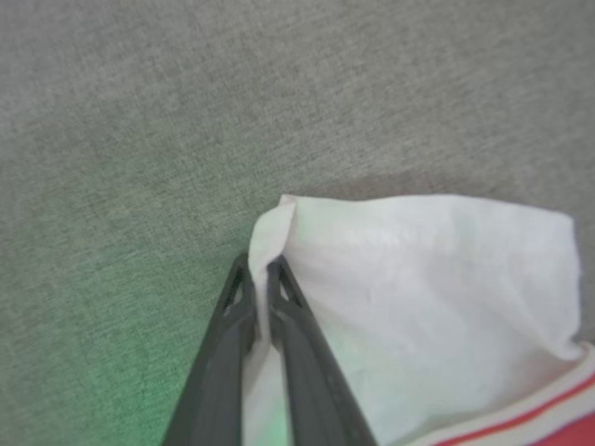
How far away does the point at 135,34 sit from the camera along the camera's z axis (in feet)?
0.289

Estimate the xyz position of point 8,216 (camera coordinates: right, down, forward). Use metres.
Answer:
(-0.094, -0.002, 0.087)

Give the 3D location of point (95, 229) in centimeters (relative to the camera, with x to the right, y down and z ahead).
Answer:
(-6.6, 0.2, 9.2)

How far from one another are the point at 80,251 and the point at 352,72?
0.349 feet

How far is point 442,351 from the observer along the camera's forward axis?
0.354 ft

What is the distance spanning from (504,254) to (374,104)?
0.066m

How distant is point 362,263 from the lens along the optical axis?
3.99 inches

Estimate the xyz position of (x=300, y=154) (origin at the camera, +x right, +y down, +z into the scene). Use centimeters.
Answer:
(0.1, -2.3, 10.0)

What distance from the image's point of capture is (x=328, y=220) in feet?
0.322

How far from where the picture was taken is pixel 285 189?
0.101 m

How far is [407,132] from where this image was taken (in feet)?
0.344

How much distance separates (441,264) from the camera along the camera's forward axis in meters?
0.105

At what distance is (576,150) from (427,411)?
4.16 inches

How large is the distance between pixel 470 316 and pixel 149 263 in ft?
0.356

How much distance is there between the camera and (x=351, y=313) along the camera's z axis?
10.2 cm

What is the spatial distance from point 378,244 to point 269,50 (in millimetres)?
72

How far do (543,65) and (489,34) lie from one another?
0.074 ft

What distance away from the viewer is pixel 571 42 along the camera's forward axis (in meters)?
0.110
